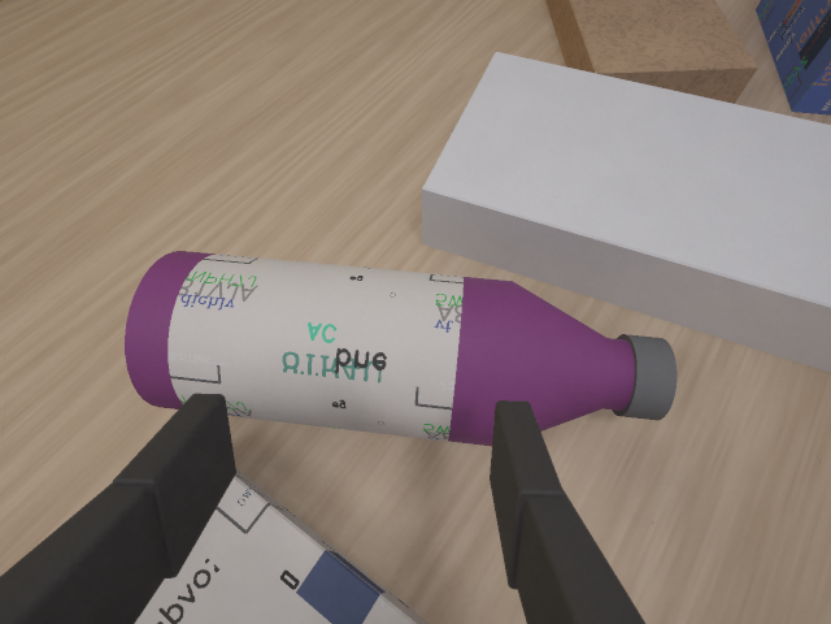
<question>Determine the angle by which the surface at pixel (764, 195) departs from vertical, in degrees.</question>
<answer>90</answer>
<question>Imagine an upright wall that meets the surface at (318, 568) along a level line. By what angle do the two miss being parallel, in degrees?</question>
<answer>90</answer>
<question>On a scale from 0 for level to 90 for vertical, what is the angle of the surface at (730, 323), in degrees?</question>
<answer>90</answer>
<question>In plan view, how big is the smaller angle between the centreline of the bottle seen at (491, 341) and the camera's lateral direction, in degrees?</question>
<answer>7</answer>
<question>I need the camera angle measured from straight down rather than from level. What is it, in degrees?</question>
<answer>29</answer>
